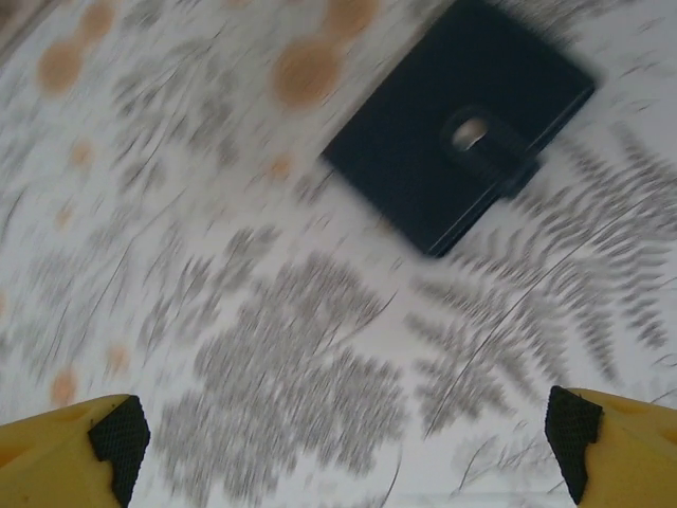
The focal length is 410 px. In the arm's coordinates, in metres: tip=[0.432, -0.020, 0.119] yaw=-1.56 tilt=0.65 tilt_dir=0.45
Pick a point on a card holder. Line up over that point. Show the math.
Card holder: at (460, 138)
Spot straight below the gripper: (414, 358)
Offset right in the image ≈ 0.027 m
Offset up in the image ≈ 0.095 m
Image right, in the arm's axes = (cos(yaw), sin(yaw)) = (cos(-1.56), sin(-1.56)) = (0.011, -1.000)
Image up, in the arm's axes = (-sin(yaw), cos(yaw)) = (1.000, 0.011)
Move = offset right · image right + offset up · image up = 0.027 · (0.011, -1.000) + 0.095 · (1.000, 0.011) = (0.095, -0.026) m
New position = tip + move = (0.432, -0.020) + (0.095, -0.026) = (0.527, -0.046) m
Distance to move = √(0.095² + (-0.026)²) = 0.098 m
Already lined up (within 0.02 m)? 0.098 ≥ 0.02, so no
